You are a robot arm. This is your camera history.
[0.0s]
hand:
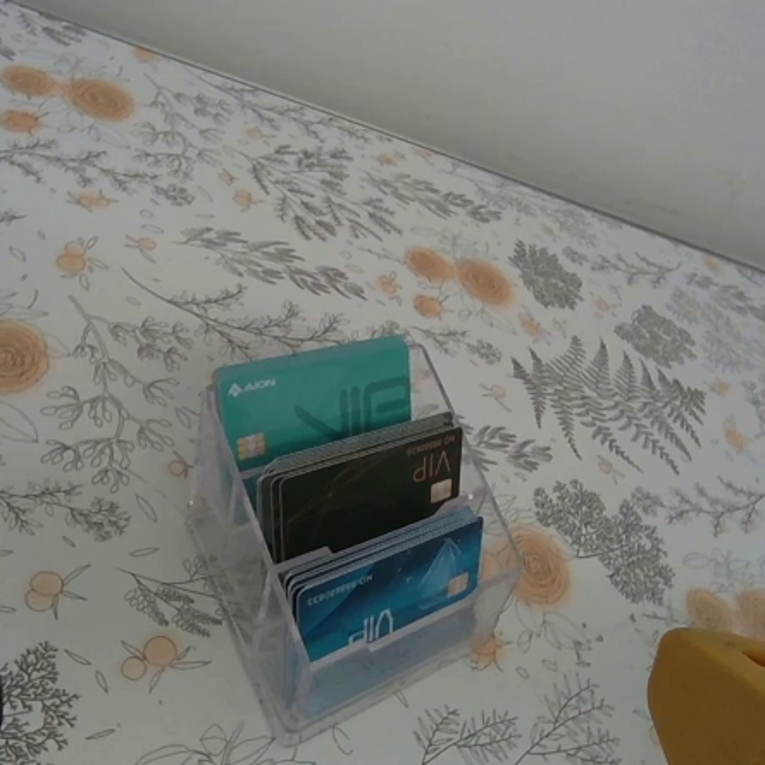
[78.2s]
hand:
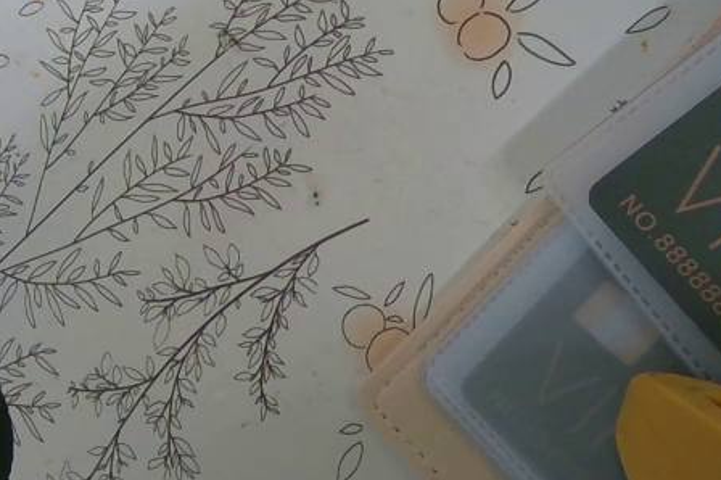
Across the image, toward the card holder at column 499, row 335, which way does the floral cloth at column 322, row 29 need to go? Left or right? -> right
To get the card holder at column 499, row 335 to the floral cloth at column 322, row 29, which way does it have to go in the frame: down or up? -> up
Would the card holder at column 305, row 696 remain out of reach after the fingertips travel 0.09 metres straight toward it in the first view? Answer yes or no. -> yes
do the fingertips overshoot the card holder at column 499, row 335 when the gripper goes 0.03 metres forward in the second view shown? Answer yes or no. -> yes
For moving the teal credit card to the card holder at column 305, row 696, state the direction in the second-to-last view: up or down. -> down
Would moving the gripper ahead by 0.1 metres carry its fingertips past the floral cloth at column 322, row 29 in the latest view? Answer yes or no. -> yes
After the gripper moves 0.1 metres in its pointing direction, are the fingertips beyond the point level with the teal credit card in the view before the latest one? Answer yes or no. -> no
